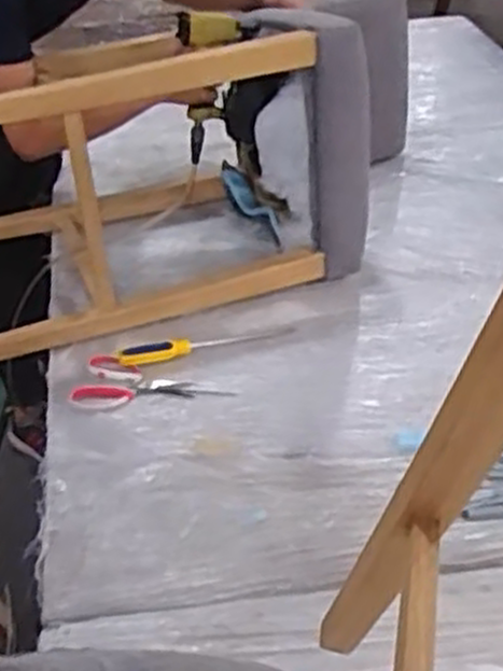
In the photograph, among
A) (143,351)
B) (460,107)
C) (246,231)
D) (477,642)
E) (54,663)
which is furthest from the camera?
(460,107)

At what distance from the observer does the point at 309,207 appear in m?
1.423

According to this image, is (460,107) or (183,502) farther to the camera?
(460,107)

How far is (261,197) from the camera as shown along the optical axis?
1667mm

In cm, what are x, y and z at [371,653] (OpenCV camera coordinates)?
(12.5, 33.4, 88.0)

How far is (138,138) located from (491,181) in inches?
30.25

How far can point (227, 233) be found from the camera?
161.0 cm

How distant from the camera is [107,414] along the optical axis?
3.960ft

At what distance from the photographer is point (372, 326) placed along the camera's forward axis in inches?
54.97

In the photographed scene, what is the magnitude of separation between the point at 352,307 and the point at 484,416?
0.826 meters

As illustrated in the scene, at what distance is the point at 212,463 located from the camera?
1.110 m

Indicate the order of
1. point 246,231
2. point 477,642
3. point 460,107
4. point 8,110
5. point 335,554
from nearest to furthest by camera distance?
point 477,642 → point 335,554 → point 8,110 → point 246,231 → point 460,107

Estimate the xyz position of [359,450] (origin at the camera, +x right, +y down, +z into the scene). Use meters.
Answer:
(0.141, 0.153, 1.129)

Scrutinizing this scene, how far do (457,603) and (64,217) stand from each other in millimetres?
1059

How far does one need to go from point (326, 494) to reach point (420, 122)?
46.23 inches

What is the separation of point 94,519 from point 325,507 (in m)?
0.289

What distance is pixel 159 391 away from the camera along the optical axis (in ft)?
4.091

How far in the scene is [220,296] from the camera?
4.651ft

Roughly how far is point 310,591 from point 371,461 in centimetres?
22.4

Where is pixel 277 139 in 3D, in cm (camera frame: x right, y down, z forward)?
(3.8, -30.6, 139.1)

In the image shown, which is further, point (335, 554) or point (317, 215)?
point (317, 215)

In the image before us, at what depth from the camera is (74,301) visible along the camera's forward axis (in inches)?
57.71
